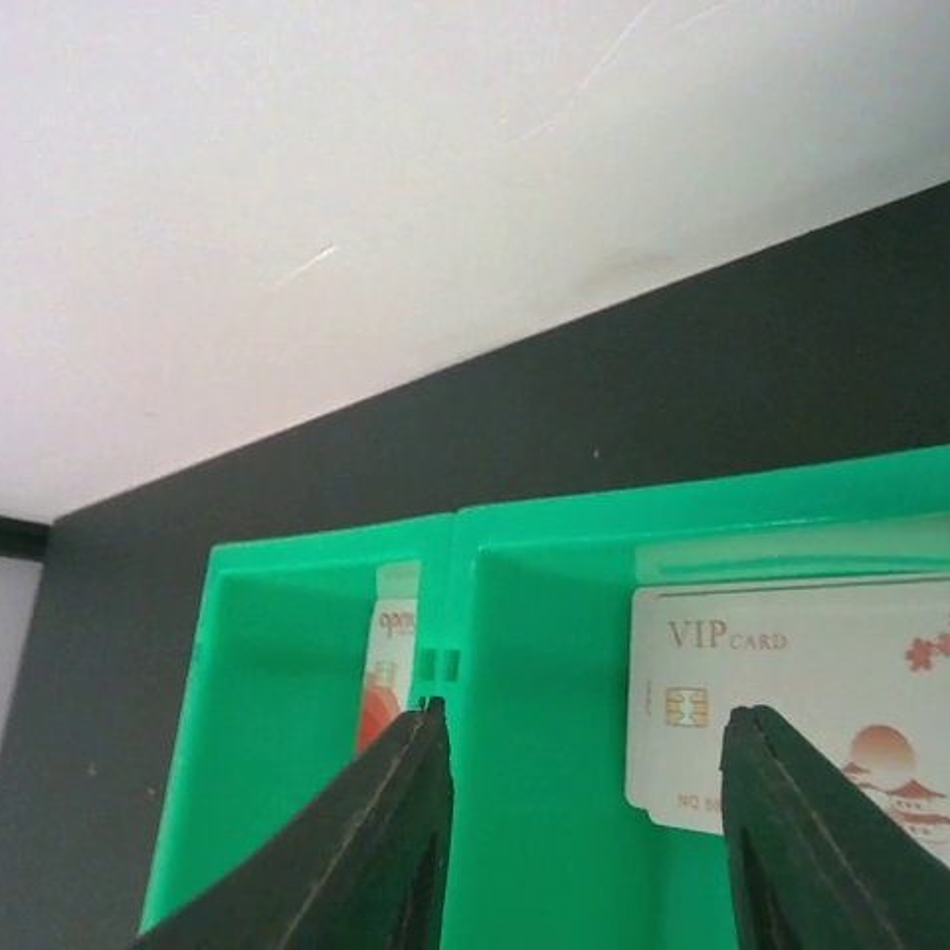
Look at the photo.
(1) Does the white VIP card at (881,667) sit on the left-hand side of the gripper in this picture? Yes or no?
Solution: no
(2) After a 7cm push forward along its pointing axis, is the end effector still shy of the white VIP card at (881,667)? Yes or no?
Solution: no
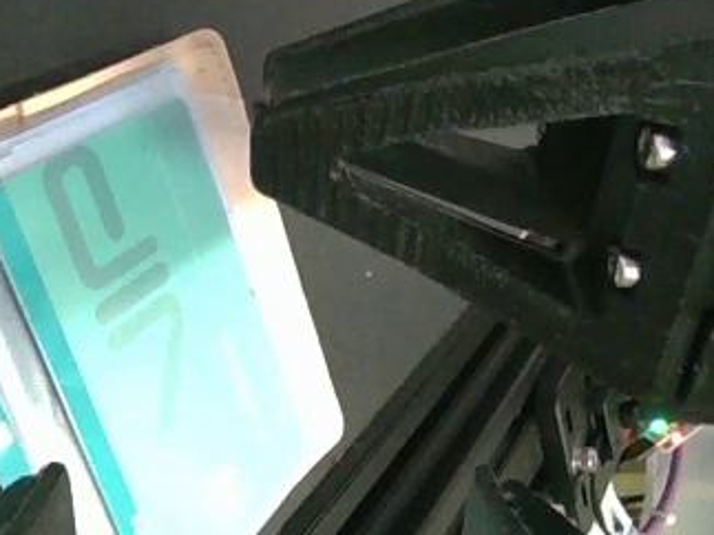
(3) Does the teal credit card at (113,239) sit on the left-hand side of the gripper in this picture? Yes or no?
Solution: yes
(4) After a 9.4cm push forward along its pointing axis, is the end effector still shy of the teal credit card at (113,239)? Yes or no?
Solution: no
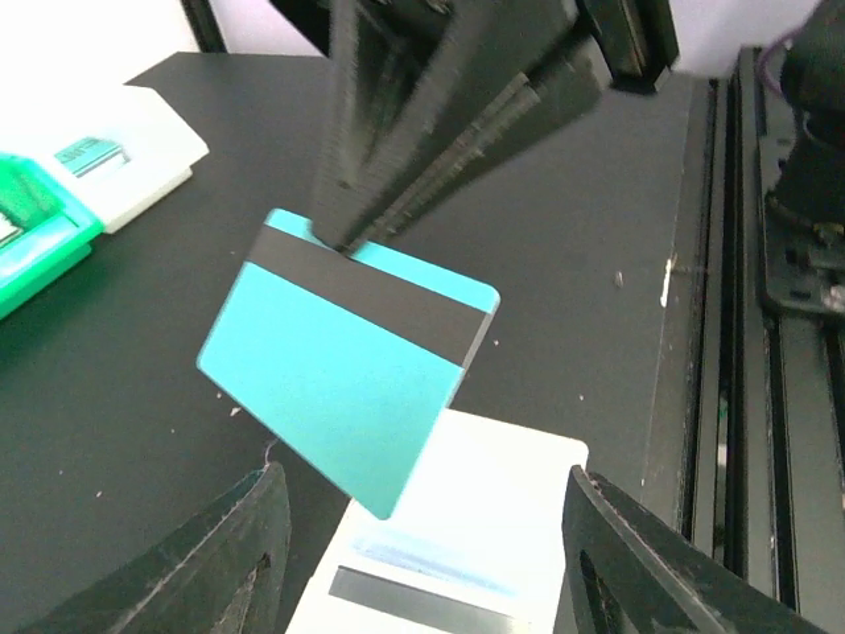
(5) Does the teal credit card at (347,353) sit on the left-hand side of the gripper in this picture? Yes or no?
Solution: yes
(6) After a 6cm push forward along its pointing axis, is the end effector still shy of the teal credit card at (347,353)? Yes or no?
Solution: no
